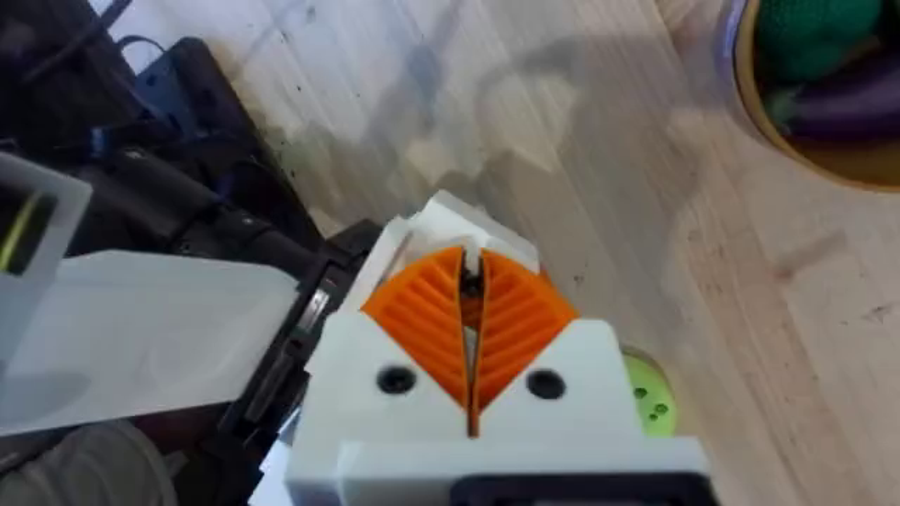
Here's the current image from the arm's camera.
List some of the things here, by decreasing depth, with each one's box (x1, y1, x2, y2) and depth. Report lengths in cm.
1. purple eggplant: [766, 52, 900, 142]; 27.1 cm
2. brown bowl: [720, 0, 900, 191]; 25.6 cm

